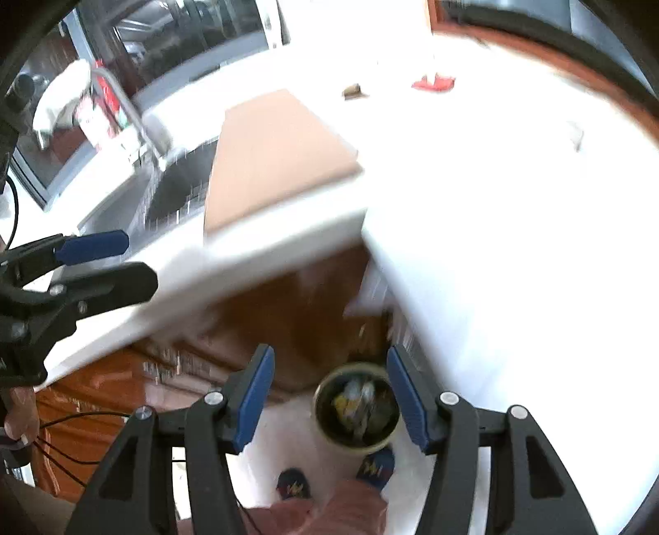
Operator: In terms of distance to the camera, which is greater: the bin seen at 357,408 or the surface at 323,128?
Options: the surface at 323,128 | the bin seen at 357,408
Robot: the bin seen at 357,408
